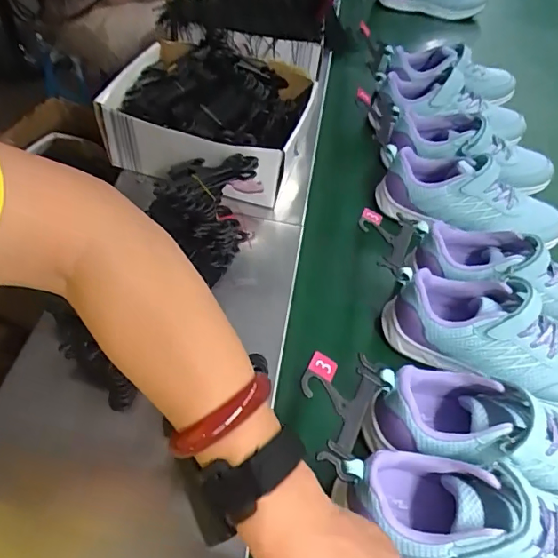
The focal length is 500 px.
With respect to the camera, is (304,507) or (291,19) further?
(291,19)

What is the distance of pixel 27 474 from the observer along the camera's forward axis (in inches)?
18.01

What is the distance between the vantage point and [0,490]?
1.464 ft

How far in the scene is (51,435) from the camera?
47.2cm

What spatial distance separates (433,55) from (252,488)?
758mm

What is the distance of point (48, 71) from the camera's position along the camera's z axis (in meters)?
1.408

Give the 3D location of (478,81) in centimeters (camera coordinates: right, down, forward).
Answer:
(33.1, -32.8, 83.3)

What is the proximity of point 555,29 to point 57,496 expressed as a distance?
1.215 metres

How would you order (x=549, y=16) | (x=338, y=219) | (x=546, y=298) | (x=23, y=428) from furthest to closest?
(x=549, y=16) > (x=338, y=219) > (x=546, y=298) > (x=23, y=428)

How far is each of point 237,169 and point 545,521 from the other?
0.412 meters

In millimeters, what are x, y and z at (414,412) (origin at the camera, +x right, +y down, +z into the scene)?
(114, 112, 423)

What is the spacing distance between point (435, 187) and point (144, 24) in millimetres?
806

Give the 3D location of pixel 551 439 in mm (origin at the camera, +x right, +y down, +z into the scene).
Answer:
(231, 136, 427)

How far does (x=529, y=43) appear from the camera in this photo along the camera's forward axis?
1.040 metres

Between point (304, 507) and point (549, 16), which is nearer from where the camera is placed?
point (304, 507)

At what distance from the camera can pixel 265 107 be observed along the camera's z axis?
65.0 cm

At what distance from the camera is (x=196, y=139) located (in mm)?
571

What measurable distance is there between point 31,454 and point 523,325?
47.9cm

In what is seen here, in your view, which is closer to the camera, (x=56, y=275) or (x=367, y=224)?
(x=56, y=275)

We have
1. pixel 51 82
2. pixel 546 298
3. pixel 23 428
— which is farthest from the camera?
pixel 51 82

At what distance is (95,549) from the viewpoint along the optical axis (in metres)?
0.436

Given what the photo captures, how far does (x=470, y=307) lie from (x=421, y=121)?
12.84 inches

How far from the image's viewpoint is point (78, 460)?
47.0 centimetres
